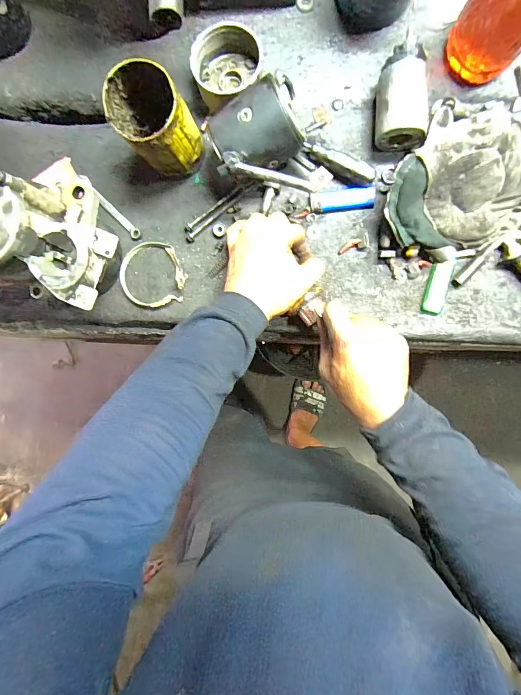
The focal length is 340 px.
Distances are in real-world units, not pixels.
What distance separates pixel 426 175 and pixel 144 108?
32.5 cm

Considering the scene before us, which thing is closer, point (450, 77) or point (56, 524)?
point (56, 524)

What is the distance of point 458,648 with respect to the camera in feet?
0.706

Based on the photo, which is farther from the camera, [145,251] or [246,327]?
[145,251]

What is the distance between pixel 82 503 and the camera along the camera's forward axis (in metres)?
0.220

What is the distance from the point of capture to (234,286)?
379 millimetres

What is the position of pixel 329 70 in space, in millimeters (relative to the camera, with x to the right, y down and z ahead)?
(83, -337, 417)

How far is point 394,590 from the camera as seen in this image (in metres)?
0.251

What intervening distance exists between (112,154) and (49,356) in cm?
94.5

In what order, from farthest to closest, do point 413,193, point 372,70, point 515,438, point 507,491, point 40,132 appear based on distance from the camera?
point 515,438 → point 40,132 → point 372,70 → point 413,193 → point 507,491

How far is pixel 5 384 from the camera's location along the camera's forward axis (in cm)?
118.4

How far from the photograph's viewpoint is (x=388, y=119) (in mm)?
380

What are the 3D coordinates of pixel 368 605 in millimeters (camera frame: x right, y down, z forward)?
(73, 176, 233)

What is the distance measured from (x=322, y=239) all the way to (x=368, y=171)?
3.56 inches

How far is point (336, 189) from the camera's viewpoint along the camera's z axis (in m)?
0.429

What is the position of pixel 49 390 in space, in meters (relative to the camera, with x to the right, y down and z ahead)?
(-0.741, 0.150, 1.205)

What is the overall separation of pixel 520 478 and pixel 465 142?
114.7 centimetres

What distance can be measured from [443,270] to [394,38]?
0.280 metres

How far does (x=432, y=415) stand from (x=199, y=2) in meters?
0.558

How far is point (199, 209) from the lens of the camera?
45.9 cm

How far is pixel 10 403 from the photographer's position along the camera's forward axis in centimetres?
119.2

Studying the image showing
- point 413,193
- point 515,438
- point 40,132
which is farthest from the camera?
point 515,438

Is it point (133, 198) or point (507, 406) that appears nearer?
point (133, 198)
